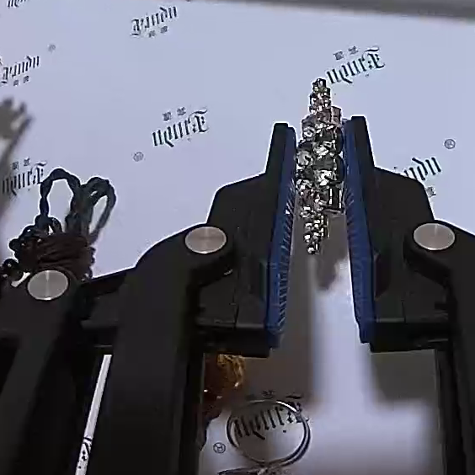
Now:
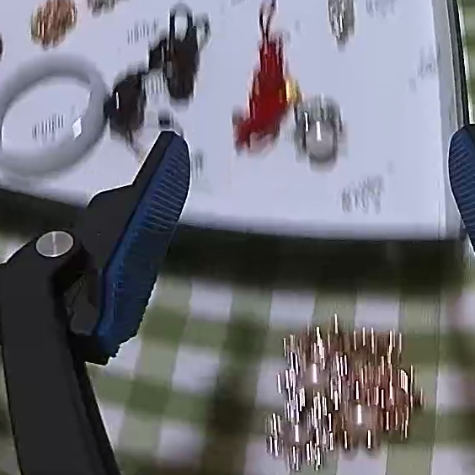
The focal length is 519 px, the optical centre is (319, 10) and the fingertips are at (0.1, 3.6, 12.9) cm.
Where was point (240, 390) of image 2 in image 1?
out of view
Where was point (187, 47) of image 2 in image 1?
[66, 239]
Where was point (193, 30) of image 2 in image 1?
[79, 211]
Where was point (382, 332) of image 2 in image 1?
out of view
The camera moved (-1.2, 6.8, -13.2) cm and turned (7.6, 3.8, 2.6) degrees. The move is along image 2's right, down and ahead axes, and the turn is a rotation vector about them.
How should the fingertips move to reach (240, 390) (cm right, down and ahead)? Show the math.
Same point in image 1: out of view, so can't triangulate
Depth by eye ≈ 13.5 cm
Right of the camera ≈ -2.6 cm
Down from the camera ≈ 12.5 cm
From the fingertips = (right, down, depth) - fingertips = (-2.6, 12.5, 13.5) - (0.1, 3.6, 12.9) = (-2.7, 8.9, 0.6) cm
Is that point where the fingertips would close? no
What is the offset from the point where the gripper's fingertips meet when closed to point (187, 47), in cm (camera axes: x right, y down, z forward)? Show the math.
Same point in image 1: (66, 239)
Lens distortion: too large to triangulate
Depth by eye ≈ 24.2 cm
Right of the camera ≈ -6.3 cm
Down from the camera ≈ 1.8 cm
From the fingertips = (right, down, depth) - fingertips = (-6.3, 1.8, 24.2) - (0.1, 3.6, 12.9) = (-6.4, -1.8, 11.3) cm
Is that point where the fingertips would close? no
